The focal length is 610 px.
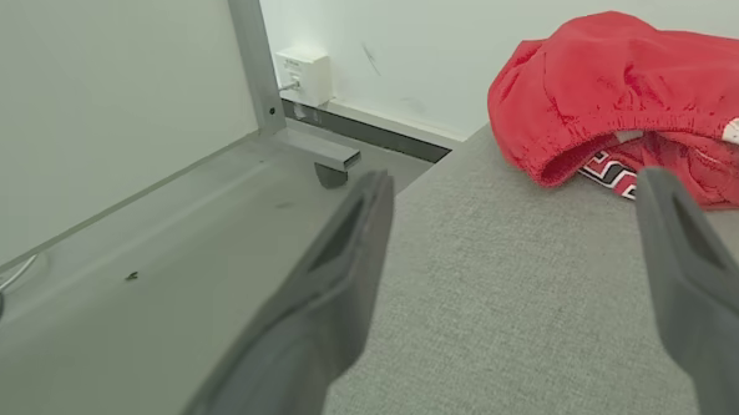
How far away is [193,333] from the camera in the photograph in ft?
2.52

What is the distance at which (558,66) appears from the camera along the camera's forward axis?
36.2 centimetres

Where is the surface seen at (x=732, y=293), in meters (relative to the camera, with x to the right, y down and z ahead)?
(0.046, 0.011, 0.069)

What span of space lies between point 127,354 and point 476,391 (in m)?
0.59

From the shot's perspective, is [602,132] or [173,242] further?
[173,242]

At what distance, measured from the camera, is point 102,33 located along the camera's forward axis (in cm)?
79.9

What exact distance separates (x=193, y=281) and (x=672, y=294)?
826mm

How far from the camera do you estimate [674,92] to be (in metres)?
0.32

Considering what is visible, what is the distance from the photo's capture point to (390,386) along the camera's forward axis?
0.28 metres

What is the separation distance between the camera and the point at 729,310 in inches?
2.64

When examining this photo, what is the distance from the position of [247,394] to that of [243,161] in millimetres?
1035

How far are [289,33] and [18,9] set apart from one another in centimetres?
44.9

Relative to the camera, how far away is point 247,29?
0.93 meters

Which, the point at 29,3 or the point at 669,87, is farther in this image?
the point at 29,3

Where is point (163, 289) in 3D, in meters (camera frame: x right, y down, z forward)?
(-0.257, 0.105, 0.848)

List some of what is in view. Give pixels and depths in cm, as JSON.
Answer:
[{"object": "gathered waistband", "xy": [657, 110], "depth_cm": 31.8}]

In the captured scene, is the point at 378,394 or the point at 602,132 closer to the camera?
the point at 378,394

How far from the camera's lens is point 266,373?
7.4cm
